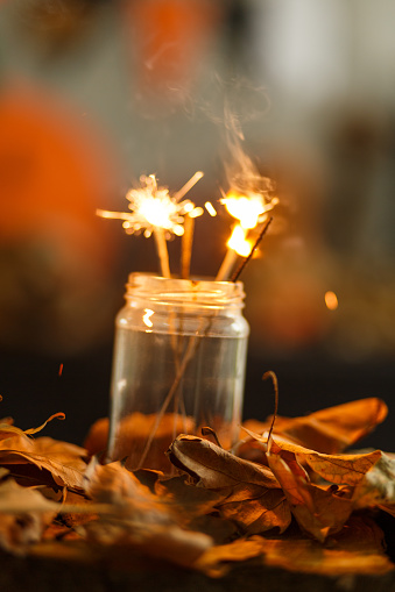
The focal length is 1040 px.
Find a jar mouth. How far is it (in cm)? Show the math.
Position in the image: (185, 290)
Endpoints: (126, 285), (244, 294)
Span in the image = √((244 - 126)² + (294 - 285)²) = 118 px
Physical span ≈ 6.1 cm
Depth = focal length × physical span / span in the image = 1040 × 6.1 / 118 = 53.8 cm
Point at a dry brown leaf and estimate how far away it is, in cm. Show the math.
Position in the image: (328, 425)
Endpoints: (241, 436), (386, 415)
Span in the image = √((386 - 241)² + (436 - 415)²) = 147 px
Physical span ≈ 8.0 cm
Depth = focal length × physical span / span in the image = 1040 × 8.0 / 147 = 56.6 cm
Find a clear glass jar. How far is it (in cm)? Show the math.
Position in the image: (175, 366)
Endpoints: (145, 466), (200, 280)
Span in the image = √((200 - 145)² + (466 - 280)²) = 194 px
Physical span ≈ 10.1 cm
Depth = focal length × physical span / span in the image = 1040 × 10.1 / 194 = 54.1 cm
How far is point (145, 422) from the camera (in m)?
0.536
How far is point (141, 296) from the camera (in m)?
0.551
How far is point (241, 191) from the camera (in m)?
0.592
